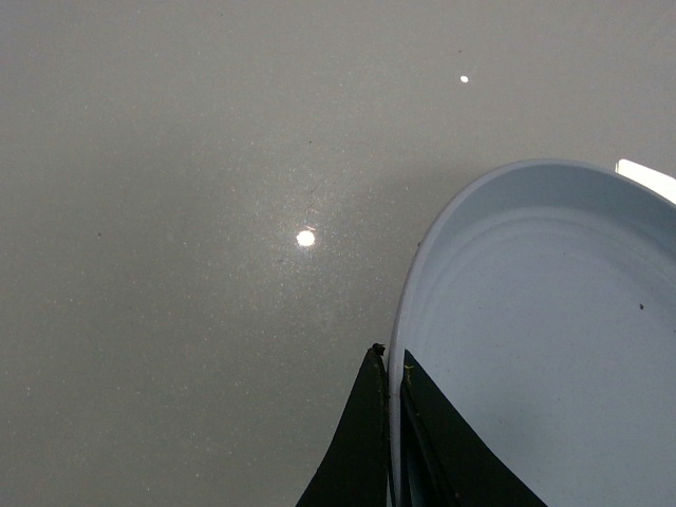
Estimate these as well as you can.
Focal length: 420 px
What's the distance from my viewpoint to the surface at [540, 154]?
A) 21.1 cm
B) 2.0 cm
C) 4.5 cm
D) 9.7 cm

A

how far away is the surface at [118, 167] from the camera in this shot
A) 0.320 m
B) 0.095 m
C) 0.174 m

C

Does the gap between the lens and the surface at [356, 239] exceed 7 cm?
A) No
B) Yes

B

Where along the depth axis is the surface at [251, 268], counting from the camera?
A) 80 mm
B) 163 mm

B

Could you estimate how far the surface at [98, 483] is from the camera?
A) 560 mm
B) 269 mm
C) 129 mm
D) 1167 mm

C

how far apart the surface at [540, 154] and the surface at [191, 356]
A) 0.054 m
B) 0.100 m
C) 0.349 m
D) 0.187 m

D

